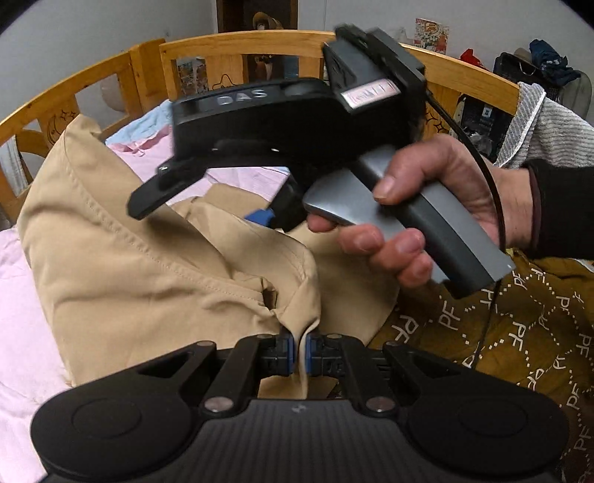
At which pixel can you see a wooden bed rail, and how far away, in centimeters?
(259, 40), 42.7 centimeters

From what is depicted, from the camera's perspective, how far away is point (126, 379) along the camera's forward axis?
0.199 ft

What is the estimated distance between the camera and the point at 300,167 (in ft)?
0.47

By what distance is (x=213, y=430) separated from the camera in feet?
0.16

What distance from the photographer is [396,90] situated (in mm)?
116

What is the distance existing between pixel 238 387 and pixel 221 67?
677mm

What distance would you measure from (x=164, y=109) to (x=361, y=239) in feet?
2.39

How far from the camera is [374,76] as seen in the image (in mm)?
120

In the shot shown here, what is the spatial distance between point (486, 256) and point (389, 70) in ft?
0.36

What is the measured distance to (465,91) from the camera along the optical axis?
32.6 cm

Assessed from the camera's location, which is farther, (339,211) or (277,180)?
(277,180)

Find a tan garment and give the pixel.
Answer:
(148,259)

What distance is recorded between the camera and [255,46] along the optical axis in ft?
1.45

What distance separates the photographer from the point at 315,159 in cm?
14.2

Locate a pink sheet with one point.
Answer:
(22, 334)

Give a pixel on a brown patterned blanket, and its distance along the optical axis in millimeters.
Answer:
[519,334], 227 millimeters

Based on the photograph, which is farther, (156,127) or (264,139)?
(156,127)

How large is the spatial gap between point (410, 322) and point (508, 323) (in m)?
0.13

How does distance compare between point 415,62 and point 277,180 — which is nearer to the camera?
point 415,62

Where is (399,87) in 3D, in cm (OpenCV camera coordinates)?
(5.0, -8.6, 11.5)

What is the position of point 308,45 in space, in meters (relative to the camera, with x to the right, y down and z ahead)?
(0.015, -0.391, 0.400)
